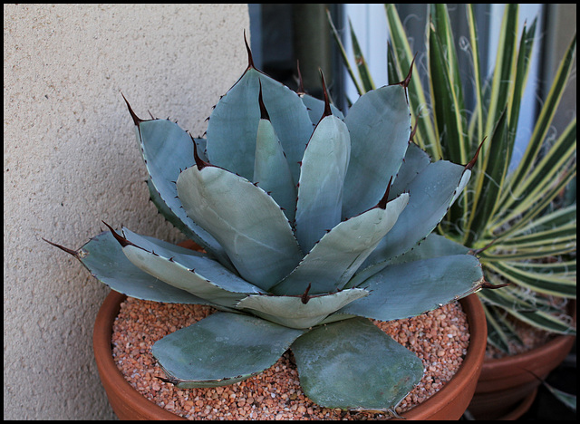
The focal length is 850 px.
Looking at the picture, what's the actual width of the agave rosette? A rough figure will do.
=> The agave rosette measures 13 in across.
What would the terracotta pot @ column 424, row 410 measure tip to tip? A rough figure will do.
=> The span of the terracotta pot @ column 424, row 410 along its longest direction is 12 in.
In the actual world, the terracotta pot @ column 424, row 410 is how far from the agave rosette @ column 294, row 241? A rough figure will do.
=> The distance of the terracotta pot @ column 424, row 410 from the agave rosette @ column 294, row 241 is about 6 in.
